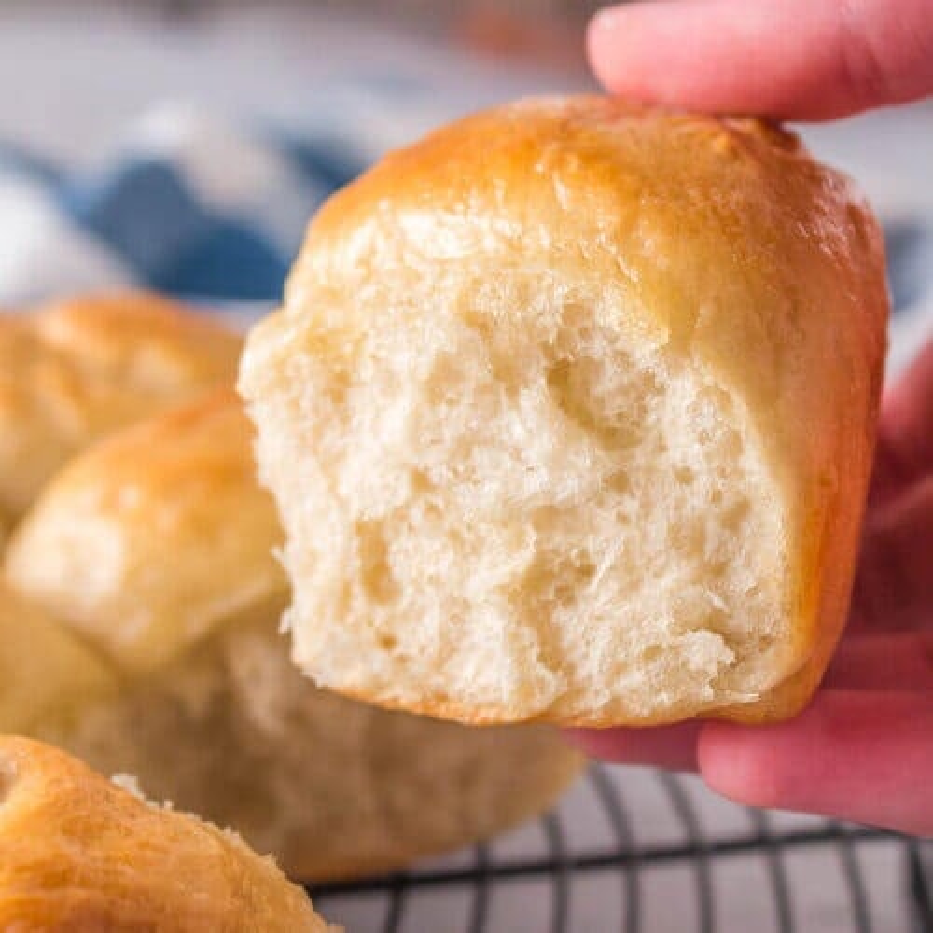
> Is the spot at pixel (x=502, y=790) less than 0.8 m away from where the picture was taken? Answer yes or no.
Yes.
> Tell me the distance from the camera to the spot at pixel (x=667, y=747).
Estimated at 0.325 m.
> I'm wondering how far the golden brown dinner roll at (x=577, y=417) is from the spot at pixel (x=155, y=598).
They're about 0.085 m apart.
> What distance is there between the spot at pixel (x=612, y=441) and the spot at pixel (x=502, y=790)?
Around 0.110 m.
> At what distance from the camera does the golden brown dinner roll at (x=577, y=417) appear?
About 0.276 m from the camera.
> Give the depth of the spot at pixel (x=155, y=598) relative to the camera.
Estimated at 0.335 m.
